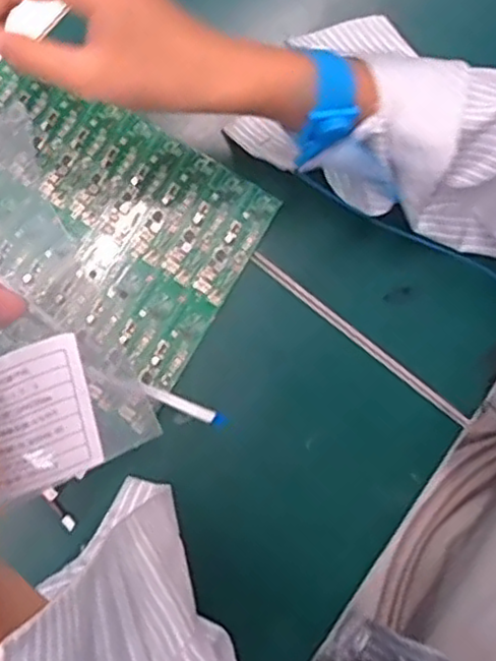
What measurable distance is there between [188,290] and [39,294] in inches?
3.47

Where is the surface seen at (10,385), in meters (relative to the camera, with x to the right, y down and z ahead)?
(-0.084, 0.019, 0.242)

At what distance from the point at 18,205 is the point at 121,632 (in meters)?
0.231

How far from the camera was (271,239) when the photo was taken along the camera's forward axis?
426 millimetres

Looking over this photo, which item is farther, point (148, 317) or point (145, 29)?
point (148, 317)

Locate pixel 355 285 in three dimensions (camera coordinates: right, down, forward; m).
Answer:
(0.063, -0.030, 0.436)

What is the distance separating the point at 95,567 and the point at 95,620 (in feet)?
0.062

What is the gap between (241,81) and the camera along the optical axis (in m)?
0.306

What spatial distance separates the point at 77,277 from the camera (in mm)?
400

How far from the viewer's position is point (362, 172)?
360 mm

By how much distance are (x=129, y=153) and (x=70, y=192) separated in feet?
0.144

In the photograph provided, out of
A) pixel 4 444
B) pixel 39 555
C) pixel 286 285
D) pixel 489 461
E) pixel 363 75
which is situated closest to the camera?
pixel 4 444

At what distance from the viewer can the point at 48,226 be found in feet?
1.300

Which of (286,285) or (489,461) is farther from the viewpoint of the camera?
(489,461)

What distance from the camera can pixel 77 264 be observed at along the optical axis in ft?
1.312

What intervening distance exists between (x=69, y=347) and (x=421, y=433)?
25.7 cm

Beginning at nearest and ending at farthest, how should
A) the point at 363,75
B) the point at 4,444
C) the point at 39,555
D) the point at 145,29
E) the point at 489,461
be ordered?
the point at 4,444 → the point at 145,29 → the point at 363,75 → the point at 39,555 → the point at 489,461

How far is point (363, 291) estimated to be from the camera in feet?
1.433

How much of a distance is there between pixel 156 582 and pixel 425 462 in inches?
7.32

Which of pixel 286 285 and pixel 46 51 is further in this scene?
pixel 286 285

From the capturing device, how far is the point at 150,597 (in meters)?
0.316

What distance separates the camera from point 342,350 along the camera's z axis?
17.20 inches

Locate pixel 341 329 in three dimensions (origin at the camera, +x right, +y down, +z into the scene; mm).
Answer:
(53, -3, 434)
